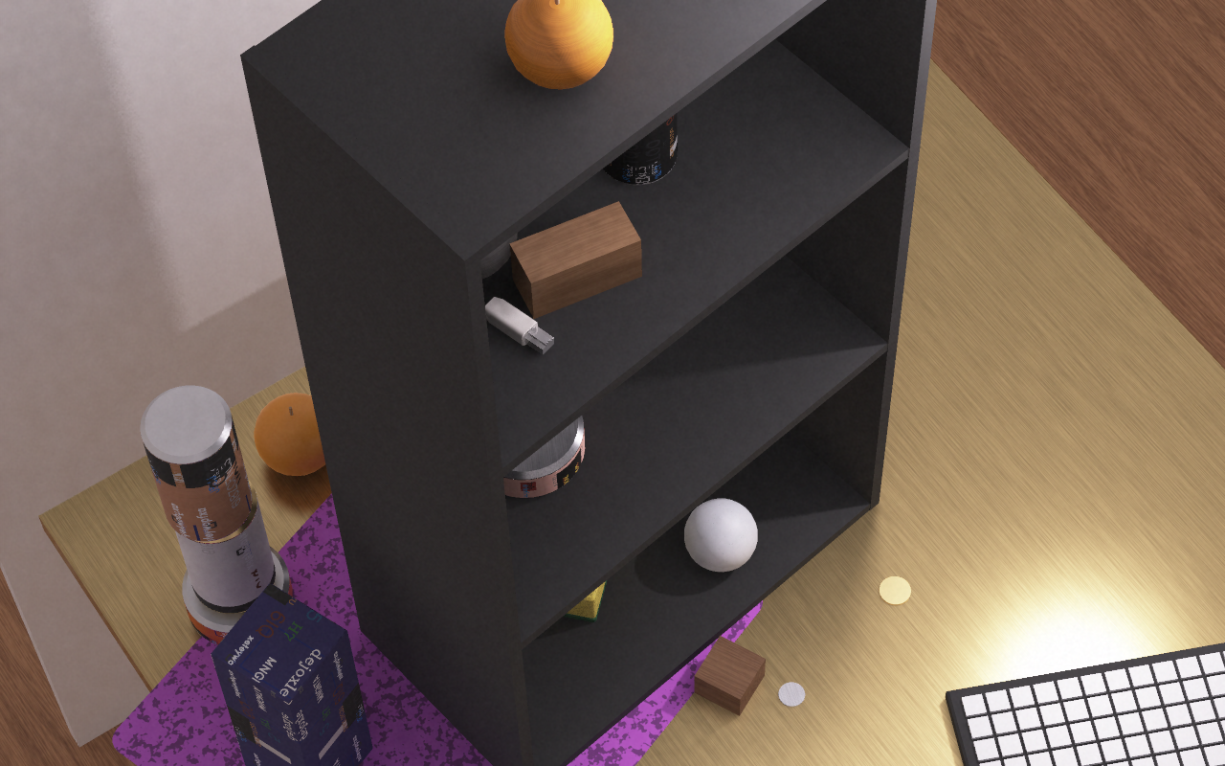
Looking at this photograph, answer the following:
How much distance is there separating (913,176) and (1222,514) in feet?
1.740

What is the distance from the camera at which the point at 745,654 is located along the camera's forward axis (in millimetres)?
2226

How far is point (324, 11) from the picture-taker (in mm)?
1678

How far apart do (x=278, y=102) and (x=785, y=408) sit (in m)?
0.562

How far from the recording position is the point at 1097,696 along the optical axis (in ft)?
7.267

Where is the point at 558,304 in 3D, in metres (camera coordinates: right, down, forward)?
(-0.035, -0.050, 1.845)

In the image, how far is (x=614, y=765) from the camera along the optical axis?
2211 mm

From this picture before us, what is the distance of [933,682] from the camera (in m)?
2.243

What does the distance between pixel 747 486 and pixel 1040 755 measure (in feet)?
1.069

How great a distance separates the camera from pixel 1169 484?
233.3 cm

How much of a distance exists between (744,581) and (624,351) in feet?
1.620

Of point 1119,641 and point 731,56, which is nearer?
point 731,56

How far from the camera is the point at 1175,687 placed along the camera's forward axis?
221.7 cm

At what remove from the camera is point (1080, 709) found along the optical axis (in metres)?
2.210

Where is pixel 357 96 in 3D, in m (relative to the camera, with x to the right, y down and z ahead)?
(-0.146, -0.164, 1.644)

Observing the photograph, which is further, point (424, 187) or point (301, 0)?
point (301, 0)

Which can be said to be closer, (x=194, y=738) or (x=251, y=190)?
(x=194, y=738)

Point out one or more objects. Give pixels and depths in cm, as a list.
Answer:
- block (576, 259): 182.0 cm
